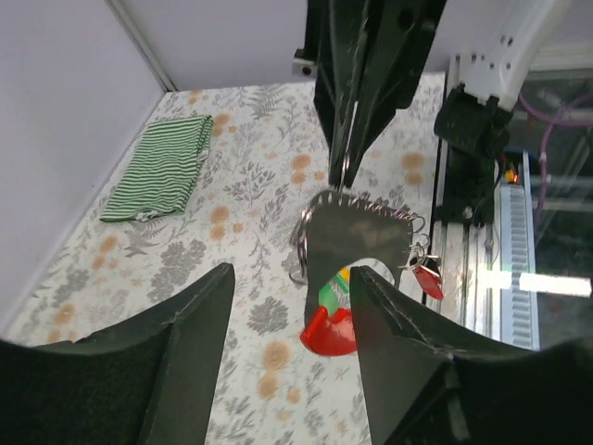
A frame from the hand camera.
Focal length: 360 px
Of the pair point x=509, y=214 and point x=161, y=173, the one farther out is point x=161, y=173.
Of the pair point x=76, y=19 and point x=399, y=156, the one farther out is point x=76, y=19.
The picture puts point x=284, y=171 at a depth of 68.2 cm.
